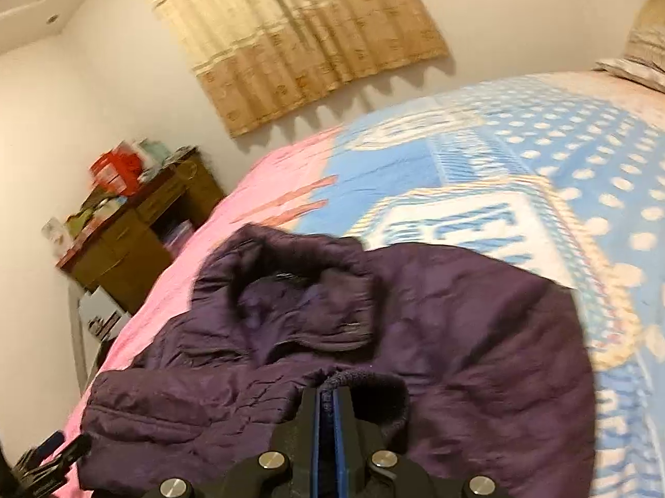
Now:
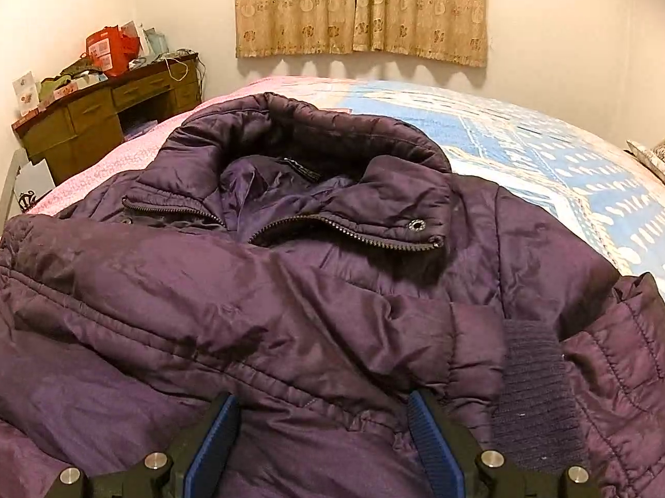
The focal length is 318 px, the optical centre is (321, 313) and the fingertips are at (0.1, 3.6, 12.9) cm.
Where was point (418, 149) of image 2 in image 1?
[343, 263]
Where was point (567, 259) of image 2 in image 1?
[483, 300]
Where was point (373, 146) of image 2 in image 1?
[320, 263]
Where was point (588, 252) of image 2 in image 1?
[511, 280]
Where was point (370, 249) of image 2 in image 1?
[332, 352]
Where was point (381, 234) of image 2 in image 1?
[333, 340]
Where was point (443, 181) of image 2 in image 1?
[363, 286]
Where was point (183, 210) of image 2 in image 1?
[218, 349]
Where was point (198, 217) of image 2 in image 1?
[229, 352]
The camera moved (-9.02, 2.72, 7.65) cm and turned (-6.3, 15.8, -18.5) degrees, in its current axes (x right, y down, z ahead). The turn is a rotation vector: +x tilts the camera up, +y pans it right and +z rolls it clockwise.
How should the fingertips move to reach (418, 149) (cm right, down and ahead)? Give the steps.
Match in image 1: (343, 263)
Lens distortion: too large to triangulate
Depth by eye: about 16.7 cm
Right of the camera: about 5.9 cm
Down from the camera: about -9.9 cm
Offset = (right, down, depth) - fingertips = (5.9, -9.9, 16.7) - (0.1, 3.6, 12.9) = (5.8, -13.5, 3.8) cm
Would the fingertips close on that exact spot? no
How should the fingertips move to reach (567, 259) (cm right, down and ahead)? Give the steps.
Match in image 1: (483, 300)
Lens distortion: too large to triangulate
Depth by eye: about 14.6 cm
Right of the camera: about 14.7 cm
Down from the camera: about -3.3 cm
Offset = (right, down, depth) - fingertips = (14.7, -3.3, 14.6) - (0.1, 3.6, 12.9) = (14.6, -6.9, 1.7) cm
Would the fingertips close on that exact spot? no
